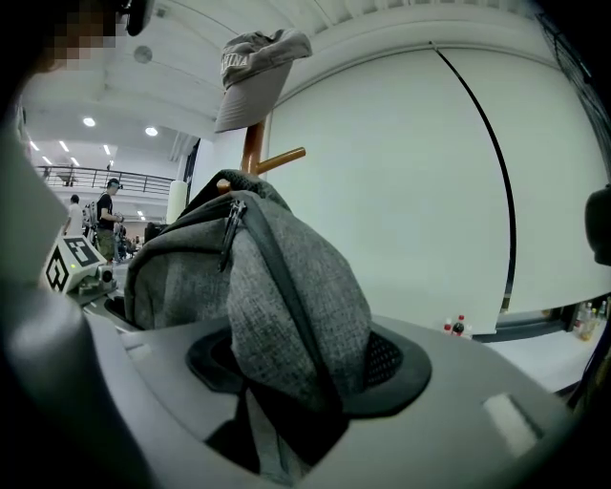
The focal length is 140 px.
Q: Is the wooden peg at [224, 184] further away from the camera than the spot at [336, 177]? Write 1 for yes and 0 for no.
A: 0
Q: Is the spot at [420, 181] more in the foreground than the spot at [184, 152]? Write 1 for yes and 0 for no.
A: 1
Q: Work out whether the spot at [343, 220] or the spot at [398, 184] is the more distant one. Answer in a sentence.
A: Of the spot at [343, 220] and the spot at [398, 184], the one sitting further away is the spot at [343, 220].
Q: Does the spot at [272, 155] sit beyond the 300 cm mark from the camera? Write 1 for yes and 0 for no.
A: 0
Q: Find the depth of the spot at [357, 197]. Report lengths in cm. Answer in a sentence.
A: Relative to the camera, the spot at [357, 197] sits at a depth of 84.1 cm.
